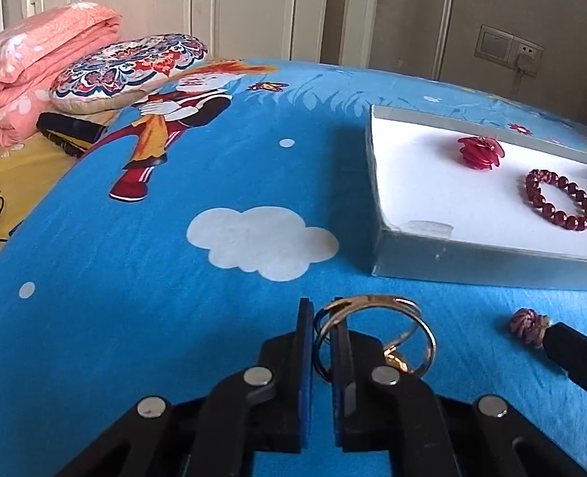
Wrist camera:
> Determine the distance from the spot at pixel column 449, row 413 to the spot at pixel column 169, row 266. Use inches. Round it. Tell me briefly.
Estimated: 6 inches.
> Determine whether the spot at pixel column 449, row 413 is positioned farther from the camera than the spot at pixel column 362, row 136.
No.
> Which would the camera see as farther away: the spot at pixel column 169, row 266 or the spot at pixel column 65, row 62? Answer in a sentence.
The spot at pixel column 65, row 62 is further away.
> Is the camera closer to the spot at pixel column 110, row 217 than to the spot at pixel column 214, row 131?
Yes.
> Does the spot at pixel column 426, row 467 sit beyond the 0.88 inches mark from the camera?
Yes.
> What's the as-the-crow-flies distance from the spot at pixel column 426, row 467 to the spot at pixel column 214, row 131? Use inches. Round it. Answer in a sentence.
That's roughly 12 inches.
